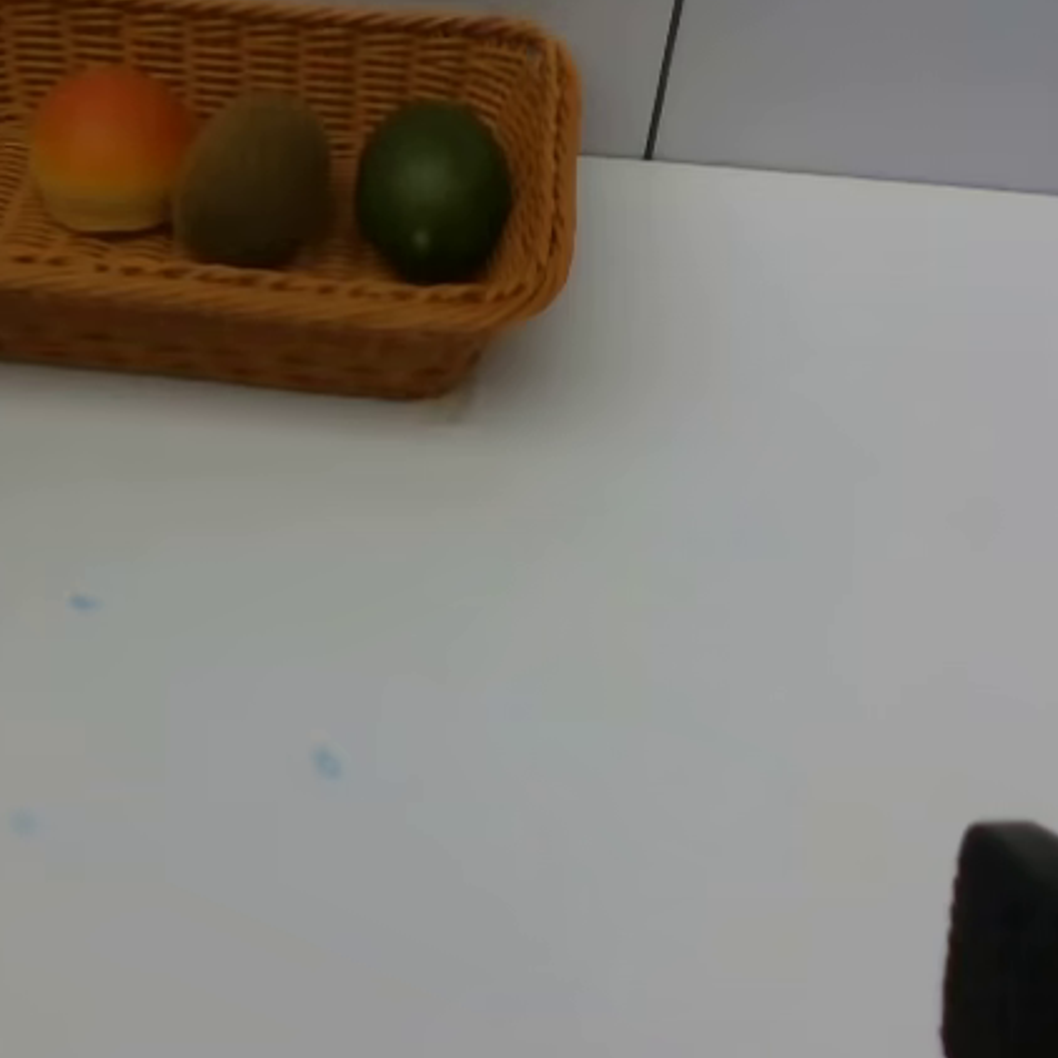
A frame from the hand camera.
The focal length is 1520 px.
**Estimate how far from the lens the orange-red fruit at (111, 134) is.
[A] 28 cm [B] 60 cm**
B

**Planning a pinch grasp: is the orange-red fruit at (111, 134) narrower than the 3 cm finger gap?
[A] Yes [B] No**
B

